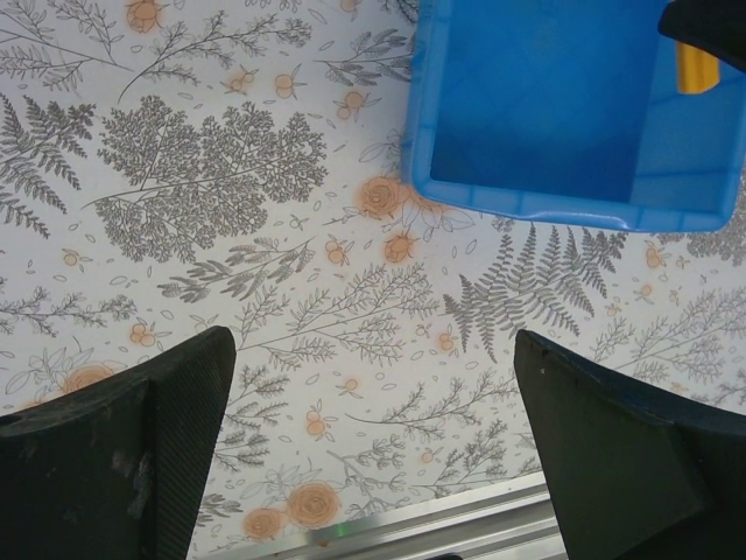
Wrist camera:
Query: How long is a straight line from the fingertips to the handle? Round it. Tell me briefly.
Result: Straight-line range from the fingertips to the handle: 22 centimetres.
